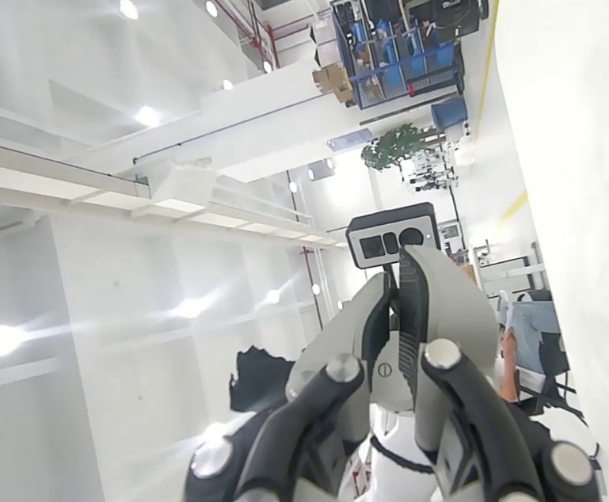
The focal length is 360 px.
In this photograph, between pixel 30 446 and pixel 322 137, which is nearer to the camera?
pixel 30 446

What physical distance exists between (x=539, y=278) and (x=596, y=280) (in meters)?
3.257

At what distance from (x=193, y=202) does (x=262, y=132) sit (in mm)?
1459

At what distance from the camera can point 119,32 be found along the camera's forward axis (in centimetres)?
527.4

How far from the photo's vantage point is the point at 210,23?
6199 mm

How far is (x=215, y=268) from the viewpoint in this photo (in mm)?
6186

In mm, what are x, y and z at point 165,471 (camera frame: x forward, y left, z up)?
(4691, 1599, -2701)

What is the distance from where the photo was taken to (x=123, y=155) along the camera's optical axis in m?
5.861

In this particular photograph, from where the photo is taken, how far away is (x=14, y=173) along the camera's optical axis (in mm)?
4409

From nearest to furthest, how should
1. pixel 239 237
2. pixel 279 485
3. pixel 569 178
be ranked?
pixel 279 485 < pixel 569 178 < pixel 239 237

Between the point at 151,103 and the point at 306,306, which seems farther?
the point at 306,306

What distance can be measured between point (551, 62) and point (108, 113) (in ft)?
19.221

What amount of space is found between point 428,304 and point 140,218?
605.2 cm

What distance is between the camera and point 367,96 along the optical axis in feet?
16.911

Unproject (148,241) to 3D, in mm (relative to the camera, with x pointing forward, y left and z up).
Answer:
(5616, 2043, 95)

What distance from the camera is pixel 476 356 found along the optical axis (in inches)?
3.39

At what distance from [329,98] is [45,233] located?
3903mm

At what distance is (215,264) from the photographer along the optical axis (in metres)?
6.205

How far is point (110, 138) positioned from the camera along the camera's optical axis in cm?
546.8

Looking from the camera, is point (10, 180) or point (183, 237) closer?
point (10, 180)

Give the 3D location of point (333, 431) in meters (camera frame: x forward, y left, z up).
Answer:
(0.079, -0.007, -0.041)

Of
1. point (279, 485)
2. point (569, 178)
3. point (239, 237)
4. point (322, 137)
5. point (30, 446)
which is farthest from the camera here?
point (239, 237)

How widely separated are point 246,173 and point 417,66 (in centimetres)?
311.7
